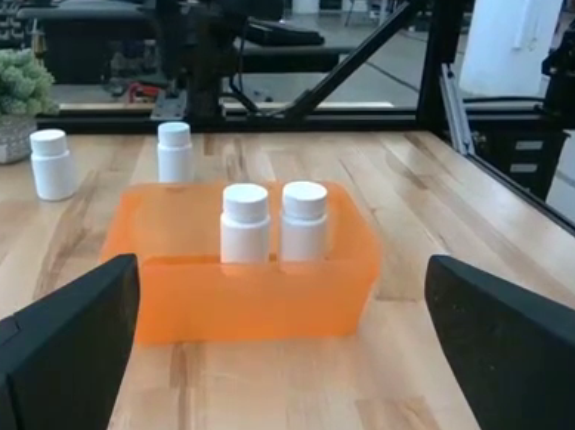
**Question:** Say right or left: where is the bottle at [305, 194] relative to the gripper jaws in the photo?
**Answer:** right

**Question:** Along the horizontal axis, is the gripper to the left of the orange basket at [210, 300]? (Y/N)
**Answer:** N

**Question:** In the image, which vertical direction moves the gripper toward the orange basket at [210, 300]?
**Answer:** down

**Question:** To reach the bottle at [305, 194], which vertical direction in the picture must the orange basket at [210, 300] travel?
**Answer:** up

